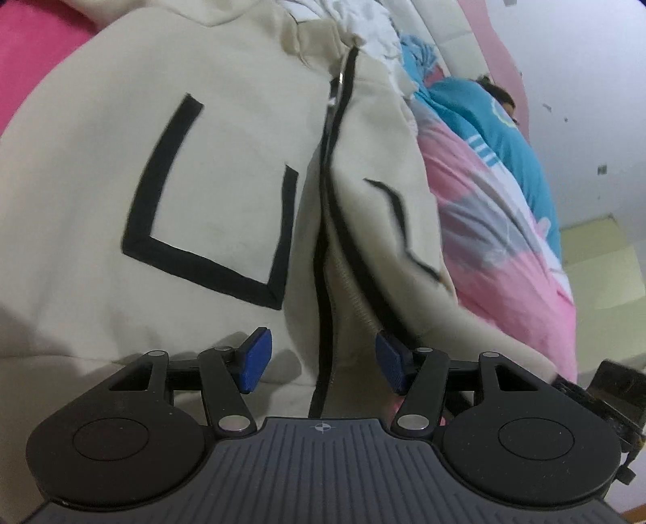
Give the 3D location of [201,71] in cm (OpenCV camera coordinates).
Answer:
(-8.2, -12.8, 15.9)

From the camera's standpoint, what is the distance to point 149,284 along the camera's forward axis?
11.8 centimetres

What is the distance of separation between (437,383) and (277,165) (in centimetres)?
19.4

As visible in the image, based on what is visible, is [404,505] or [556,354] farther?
[556,354]

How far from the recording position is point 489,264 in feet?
1.514

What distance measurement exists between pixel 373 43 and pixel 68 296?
53.5 centimetres

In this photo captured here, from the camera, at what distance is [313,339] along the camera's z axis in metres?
0.208

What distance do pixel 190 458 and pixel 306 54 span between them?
1.359 feet

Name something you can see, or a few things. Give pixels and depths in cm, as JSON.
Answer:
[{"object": "pink-and-white quilt", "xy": [496, 241], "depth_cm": 46.0}, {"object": "black-outlined pocket", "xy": [210, 210], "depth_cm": 15.7}, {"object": "cream jacket", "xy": [101, 193], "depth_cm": 10.1}, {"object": "blue garment", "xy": [504, 136], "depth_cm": 54.4}]

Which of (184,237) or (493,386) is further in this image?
(184,237)

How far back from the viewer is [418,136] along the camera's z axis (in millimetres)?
537

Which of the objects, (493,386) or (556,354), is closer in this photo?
(493,386)

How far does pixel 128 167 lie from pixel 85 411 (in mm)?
109

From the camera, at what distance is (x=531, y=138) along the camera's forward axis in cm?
119.6

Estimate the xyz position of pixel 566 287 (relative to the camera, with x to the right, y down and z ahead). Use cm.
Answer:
(50.8, 5.2, 48.6)

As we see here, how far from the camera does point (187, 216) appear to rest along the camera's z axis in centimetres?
14.4

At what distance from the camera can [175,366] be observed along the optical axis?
8.5 cm

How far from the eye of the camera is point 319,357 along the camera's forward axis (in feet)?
0.683
